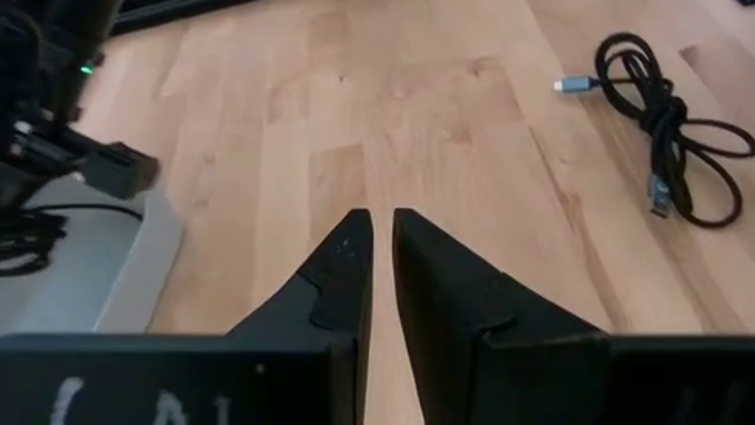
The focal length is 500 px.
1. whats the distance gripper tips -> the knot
0.336 m from the fingertips.
